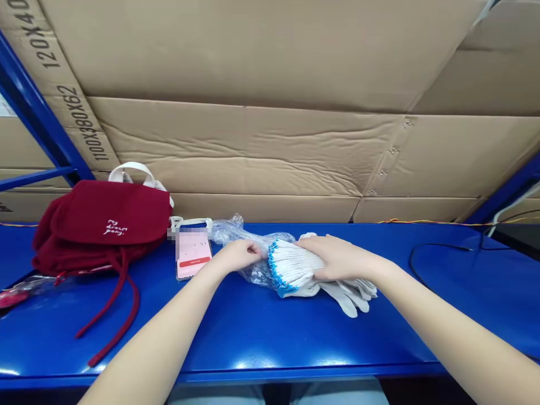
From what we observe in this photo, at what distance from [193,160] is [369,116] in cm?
42.7

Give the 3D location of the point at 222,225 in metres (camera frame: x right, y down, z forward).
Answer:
(-0.127, 0.083, 0.467)

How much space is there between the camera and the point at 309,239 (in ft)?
1.12

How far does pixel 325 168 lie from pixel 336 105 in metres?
0.18

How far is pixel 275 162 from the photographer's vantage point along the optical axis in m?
0.46

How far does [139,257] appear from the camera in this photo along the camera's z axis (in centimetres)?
38.4

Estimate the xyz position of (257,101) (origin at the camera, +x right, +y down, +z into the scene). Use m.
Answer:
(-0.026, -0.265, 0.353)

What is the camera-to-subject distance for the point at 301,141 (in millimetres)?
425

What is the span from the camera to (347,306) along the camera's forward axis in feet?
1.02

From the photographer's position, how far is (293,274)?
1.013ft

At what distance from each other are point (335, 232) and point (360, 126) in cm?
38.6

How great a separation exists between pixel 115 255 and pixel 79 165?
1.035 ft

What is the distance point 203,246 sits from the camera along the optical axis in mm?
422

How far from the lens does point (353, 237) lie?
0.54m

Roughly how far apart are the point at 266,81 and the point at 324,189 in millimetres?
352

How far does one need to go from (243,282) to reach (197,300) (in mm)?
113

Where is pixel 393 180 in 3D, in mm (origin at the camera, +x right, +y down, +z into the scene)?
(353, -83, 526)

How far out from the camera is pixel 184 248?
1.355ft
